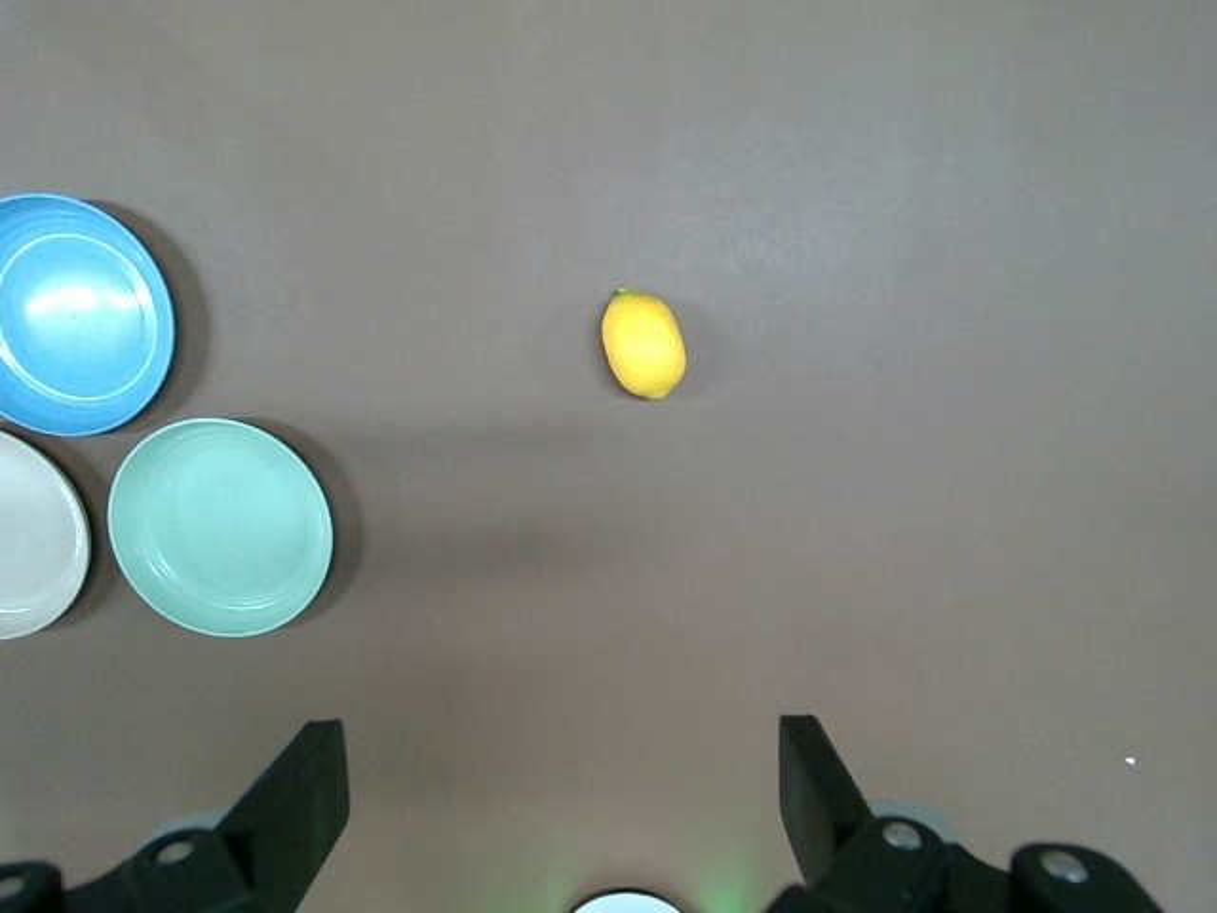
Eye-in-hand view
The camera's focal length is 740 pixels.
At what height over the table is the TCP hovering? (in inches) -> 18.8 in.
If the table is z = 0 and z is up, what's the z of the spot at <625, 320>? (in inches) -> 1.7 in.
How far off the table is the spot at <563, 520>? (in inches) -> 0.0 in.
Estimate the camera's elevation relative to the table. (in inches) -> 24.7 in.
